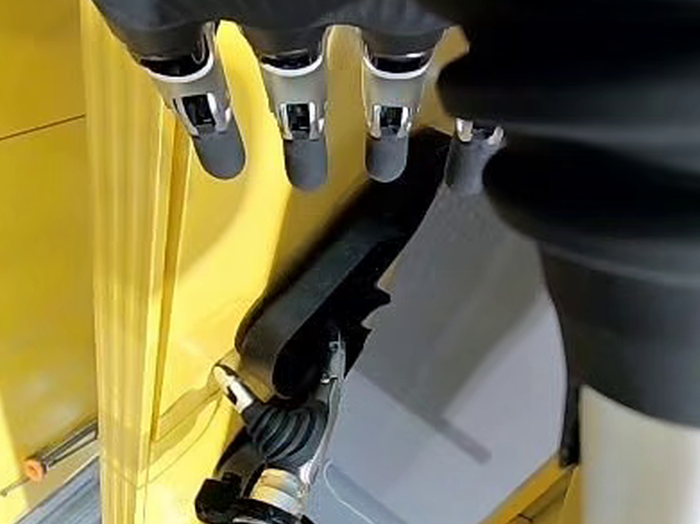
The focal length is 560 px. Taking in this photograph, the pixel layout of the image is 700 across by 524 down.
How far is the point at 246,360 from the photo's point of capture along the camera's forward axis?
1.288 ft

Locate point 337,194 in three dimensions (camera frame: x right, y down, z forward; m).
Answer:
(-0.009, -0.046, 0.387)

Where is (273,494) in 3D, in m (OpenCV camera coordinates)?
(-0.054, 0.163, 0.380)

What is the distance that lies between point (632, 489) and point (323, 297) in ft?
1.034

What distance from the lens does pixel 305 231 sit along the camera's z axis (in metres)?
0.375

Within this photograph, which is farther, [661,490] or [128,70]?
[128,70]

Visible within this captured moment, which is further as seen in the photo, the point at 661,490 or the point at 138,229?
the point at 138,229

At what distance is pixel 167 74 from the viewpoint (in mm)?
126

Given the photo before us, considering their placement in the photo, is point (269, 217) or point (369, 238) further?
point (369, 238)

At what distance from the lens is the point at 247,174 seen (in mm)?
272

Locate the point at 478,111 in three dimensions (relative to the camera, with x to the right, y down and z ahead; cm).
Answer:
(1.5, -1.7, 6.6)

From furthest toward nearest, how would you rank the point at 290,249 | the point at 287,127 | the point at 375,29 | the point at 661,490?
the point at 290,249, the point at 287,127, the point at 375,29, the point at 661,490

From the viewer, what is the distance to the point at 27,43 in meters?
0.528

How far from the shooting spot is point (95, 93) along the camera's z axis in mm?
215

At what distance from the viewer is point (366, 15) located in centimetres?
9.7

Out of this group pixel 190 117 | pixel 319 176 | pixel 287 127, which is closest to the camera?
pixel 190 117

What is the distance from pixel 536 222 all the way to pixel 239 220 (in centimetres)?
24.2

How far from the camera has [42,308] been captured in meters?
0.721

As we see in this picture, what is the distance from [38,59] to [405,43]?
532mm

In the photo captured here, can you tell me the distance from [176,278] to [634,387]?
0.769ft

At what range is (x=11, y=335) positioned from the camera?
2.301ft

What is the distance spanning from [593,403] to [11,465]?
3.302 feet
